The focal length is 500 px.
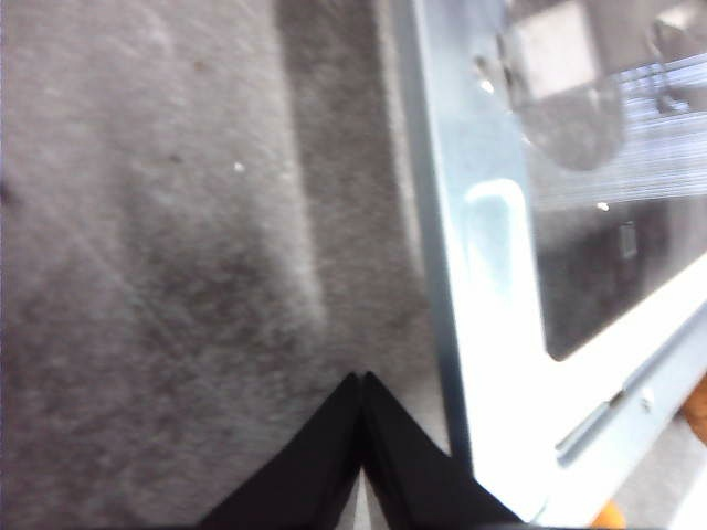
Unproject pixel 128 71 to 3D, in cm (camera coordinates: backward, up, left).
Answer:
(-9.2, 3.5, 4.2)

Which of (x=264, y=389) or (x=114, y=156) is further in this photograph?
(x=264, y=389)

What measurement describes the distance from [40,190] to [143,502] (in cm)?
5.9

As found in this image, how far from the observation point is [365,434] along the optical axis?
4.24 inches

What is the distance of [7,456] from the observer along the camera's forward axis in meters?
0.08

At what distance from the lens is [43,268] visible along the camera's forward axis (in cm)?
8.3

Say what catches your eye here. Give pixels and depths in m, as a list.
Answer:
- table (166,221): 0.096 m

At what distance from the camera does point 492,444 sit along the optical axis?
9.9cm

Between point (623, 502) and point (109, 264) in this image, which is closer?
point (109, 264)

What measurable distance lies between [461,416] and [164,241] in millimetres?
66

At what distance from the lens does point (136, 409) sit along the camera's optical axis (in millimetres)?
93

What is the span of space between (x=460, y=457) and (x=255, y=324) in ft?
0.16

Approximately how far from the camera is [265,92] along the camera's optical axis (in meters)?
0.11

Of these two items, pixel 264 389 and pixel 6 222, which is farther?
pixel 264 389

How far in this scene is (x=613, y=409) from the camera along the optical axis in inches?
5.45

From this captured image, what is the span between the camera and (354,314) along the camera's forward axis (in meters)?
0.13

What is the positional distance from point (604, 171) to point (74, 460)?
0.22 metres

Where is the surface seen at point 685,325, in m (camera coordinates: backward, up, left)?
(-0.180, -0.021, -0.115)
